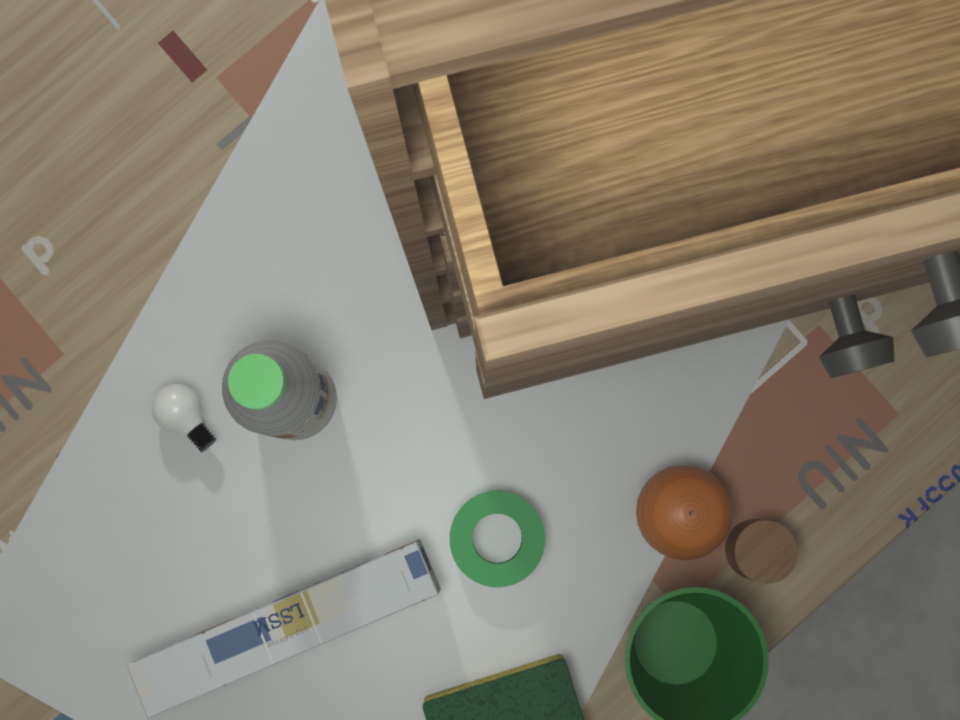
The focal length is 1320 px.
Between the point at x=806, y=632 and the cylinder seen at x=761, y=550, which is nearer the lens? cylinder seen at x=761, y=550
Between the bulb seen at x=182, y=414 and the point at x=606, y=73, which is at greater depth? bulb seen at x=182, y=414
For this image, determine the depth of the cup seen at x=696, y=657. (in m) Leave out the unit. 0.851
What's the distance between the cup seen at x=696, y=657 and the cylinder seen at x=761, y=550 in m? Leave out the unit. 0.085
what is distance of the point at x=426, y=592 to the camera
(in m) Leave out the unit. 0.811
Report the depth value at the point at x=17, y=217. (in m) Leave out the unit. 0.883
Could you estimate how far the point at x=562, y=677 is from the camera in m? Leave out the unit. 0.824
